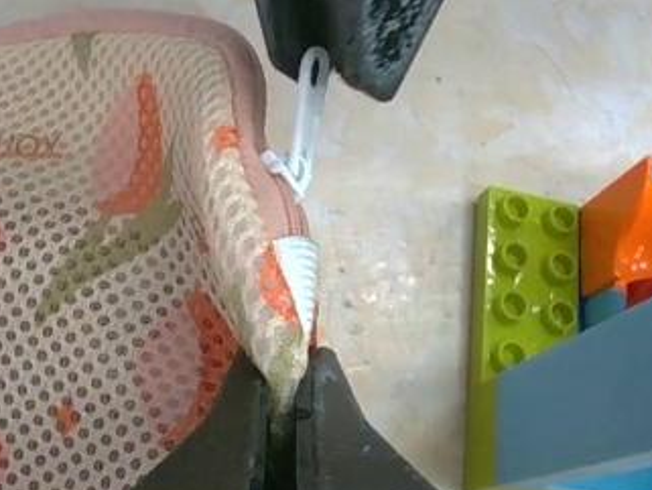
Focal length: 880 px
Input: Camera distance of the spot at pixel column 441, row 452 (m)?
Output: 0.258 meters
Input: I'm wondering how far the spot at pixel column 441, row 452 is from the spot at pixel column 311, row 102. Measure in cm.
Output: 14.1 centimeters
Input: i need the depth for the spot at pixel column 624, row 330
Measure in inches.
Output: 7.5 inches
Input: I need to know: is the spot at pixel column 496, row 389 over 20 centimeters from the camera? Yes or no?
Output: Yes
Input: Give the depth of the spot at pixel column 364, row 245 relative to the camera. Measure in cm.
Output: 27.7 centimeters
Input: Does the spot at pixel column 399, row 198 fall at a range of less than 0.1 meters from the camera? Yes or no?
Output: No
